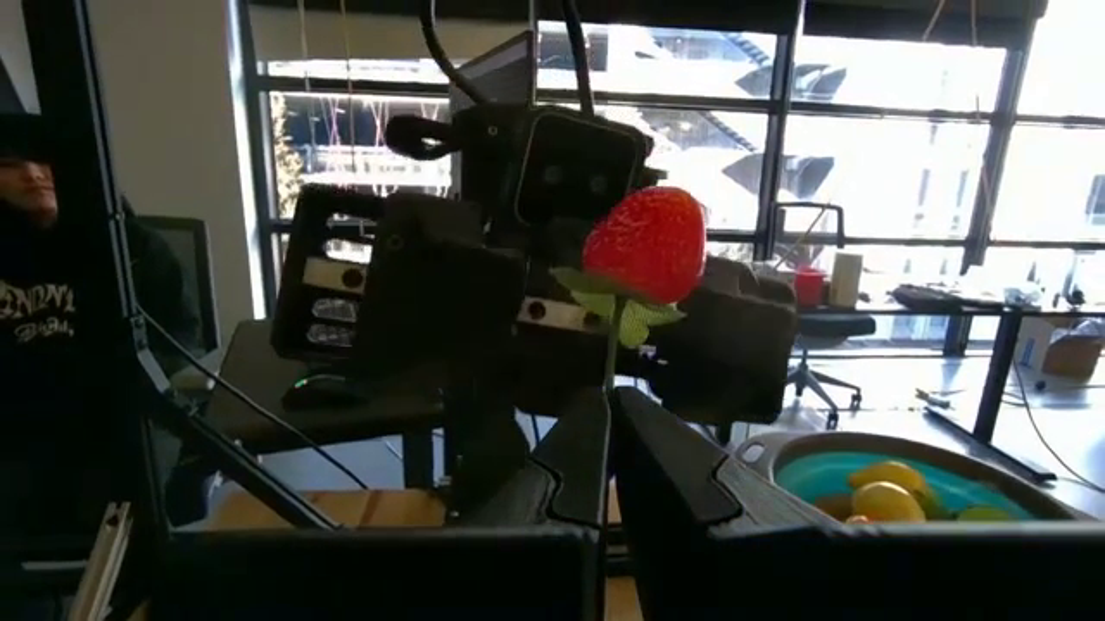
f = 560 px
the red strawberry depth value: 103 mm.
the red strawberry width estimate: 20 mm.
camera depth of the blue bowl at x=812, y=476: 450 mm.
the blue bowl at x=812, y=476 → the red strawberry at x=646, y=244 length: 421 mm.
